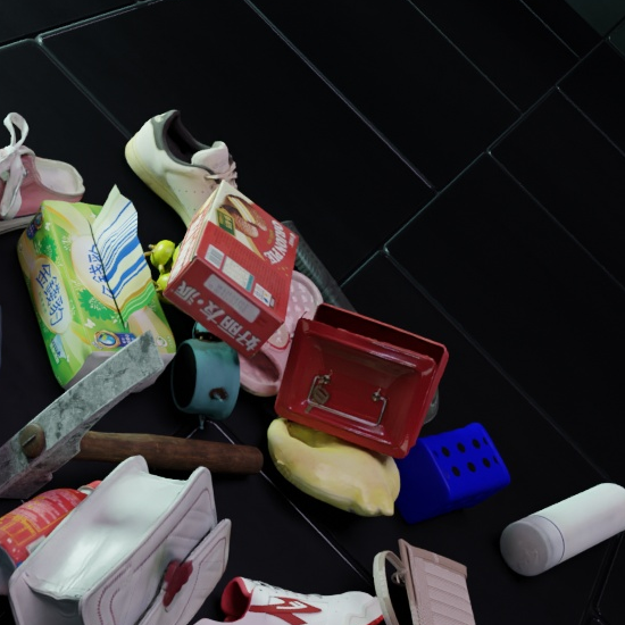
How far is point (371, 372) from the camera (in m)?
1.08
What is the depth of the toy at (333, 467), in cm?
112.9
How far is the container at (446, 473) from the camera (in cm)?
120.6
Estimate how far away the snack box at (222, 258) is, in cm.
111.6
